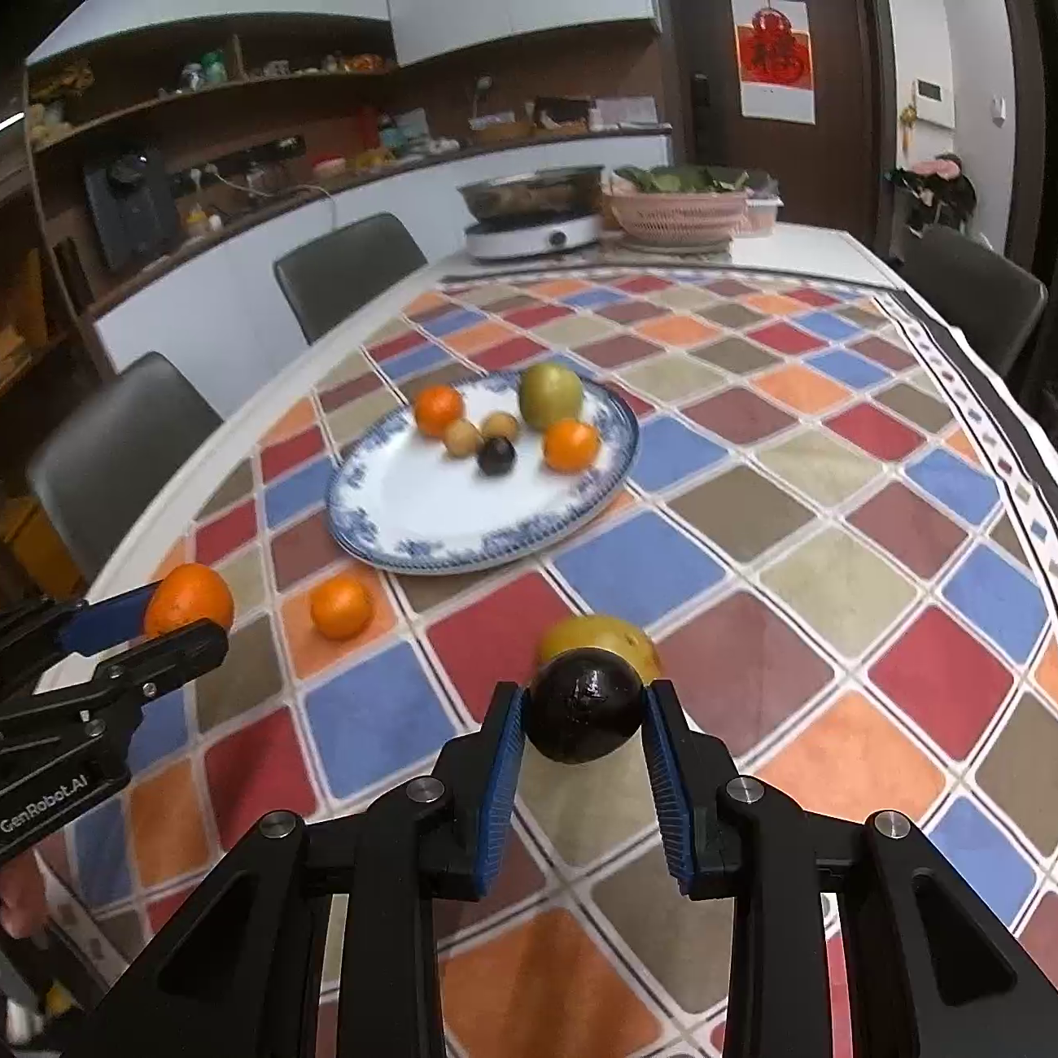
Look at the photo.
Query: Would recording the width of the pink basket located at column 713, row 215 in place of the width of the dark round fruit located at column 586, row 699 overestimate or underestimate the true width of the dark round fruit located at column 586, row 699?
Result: overestimate
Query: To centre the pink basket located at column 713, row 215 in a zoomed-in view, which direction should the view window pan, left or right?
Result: right
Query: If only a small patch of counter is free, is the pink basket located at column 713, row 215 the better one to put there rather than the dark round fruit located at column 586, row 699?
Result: no
